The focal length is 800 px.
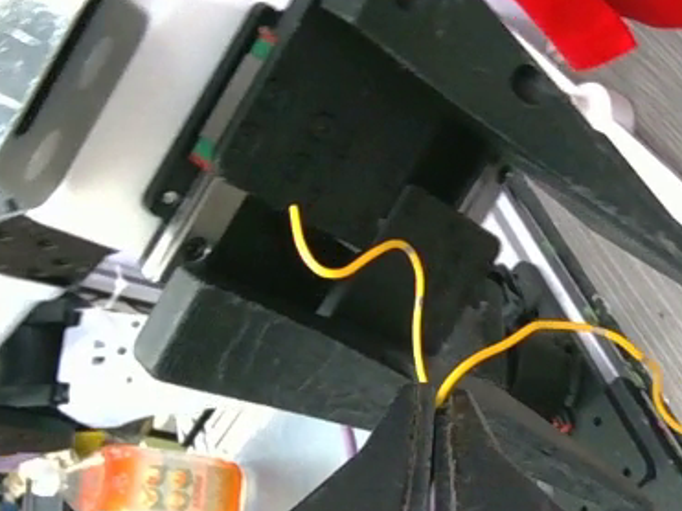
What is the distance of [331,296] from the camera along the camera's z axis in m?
0.185

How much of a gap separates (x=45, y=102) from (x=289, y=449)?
712 mm

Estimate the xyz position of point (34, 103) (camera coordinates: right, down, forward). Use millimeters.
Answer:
(-47, -23, 132)

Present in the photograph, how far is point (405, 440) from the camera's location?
0.108 metres

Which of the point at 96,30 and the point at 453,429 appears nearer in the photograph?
the point at 453,429

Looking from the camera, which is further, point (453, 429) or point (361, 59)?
point (361, 59)

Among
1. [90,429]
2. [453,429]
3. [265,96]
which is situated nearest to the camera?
[453,429]

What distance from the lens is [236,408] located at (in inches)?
37.23

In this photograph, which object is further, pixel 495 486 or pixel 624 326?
pixel 624 326

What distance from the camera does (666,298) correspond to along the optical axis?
480 mm

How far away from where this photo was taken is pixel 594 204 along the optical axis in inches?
6.57

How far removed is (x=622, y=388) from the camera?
1.602 feet

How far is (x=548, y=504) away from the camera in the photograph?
8.5 centimetres

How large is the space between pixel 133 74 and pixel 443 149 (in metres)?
0.068

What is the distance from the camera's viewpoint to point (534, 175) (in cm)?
17.5

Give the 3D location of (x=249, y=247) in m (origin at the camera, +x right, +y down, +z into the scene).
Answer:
(-0.019, -0.002, 0.177)

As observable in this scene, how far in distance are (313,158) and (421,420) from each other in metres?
0.070

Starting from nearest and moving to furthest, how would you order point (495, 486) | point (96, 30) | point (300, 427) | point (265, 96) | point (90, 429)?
point (495, 486)
point (96, 30)
point (265, 96)
point (90, 429)
point (300, 427)

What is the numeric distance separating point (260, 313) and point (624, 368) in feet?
1.288

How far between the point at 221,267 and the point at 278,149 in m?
0.029

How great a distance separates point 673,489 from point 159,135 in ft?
1.268

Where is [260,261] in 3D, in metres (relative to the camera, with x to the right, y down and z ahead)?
(-0.017, 0.002, 0.179)

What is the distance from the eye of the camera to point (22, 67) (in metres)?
0.126
